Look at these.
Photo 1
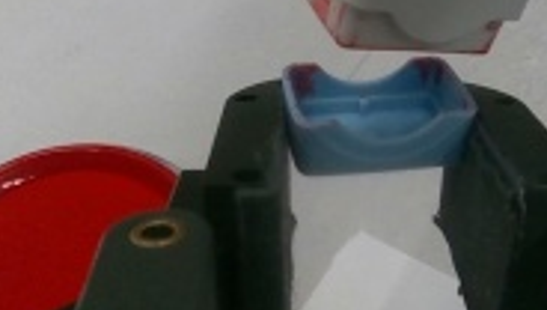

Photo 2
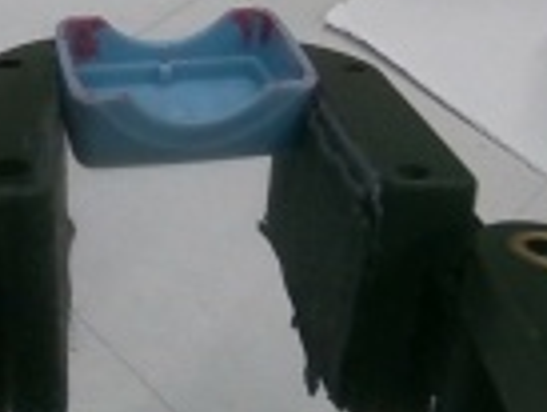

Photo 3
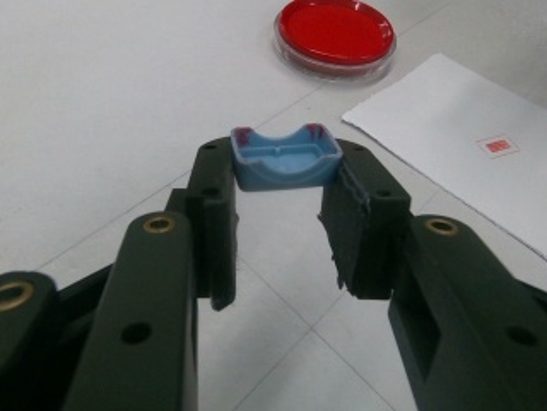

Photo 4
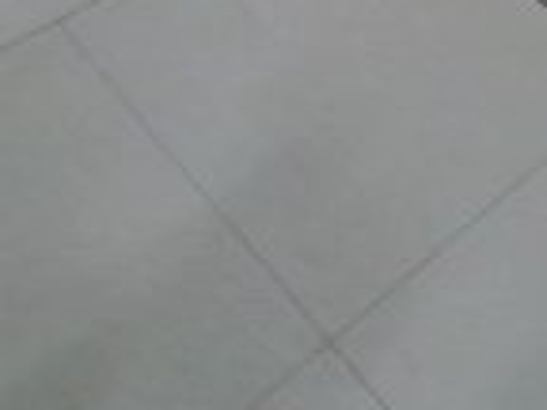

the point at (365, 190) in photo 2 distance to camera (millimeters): 87
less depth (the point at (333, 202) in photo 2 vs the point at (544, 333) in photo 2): point at (544, 333) in photo 2
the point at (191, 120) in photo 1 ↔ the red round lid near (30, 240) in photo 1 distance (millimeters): 61
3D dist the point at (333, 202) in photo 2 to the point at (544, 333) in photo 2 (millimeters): 28
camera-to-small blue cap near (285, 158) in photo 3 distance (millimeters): 83
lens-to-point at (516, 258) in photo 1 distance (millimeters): 71
